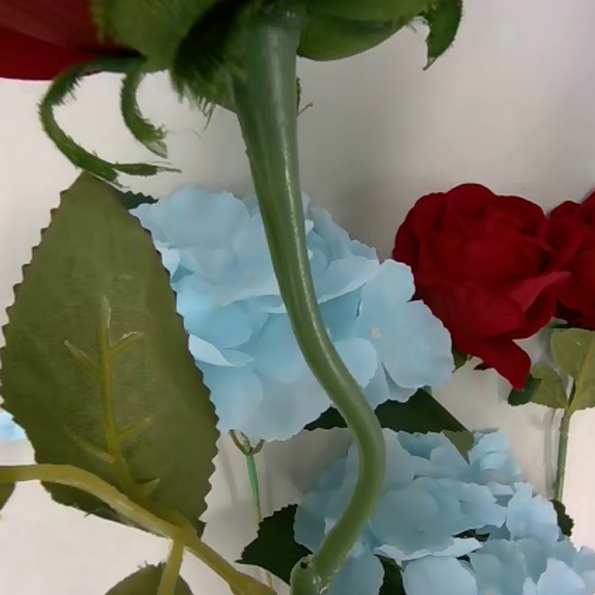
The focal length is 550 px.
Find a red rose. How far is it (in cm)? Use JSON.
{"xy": [491, 272], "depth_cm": 22.9}
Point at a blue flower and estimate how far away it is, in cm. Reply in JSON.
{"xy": [376, 320], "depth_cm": 20.1}
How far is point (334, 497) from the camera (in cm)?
28.8
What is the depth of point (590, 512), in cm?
41.2
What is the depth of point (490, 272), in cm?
22.9
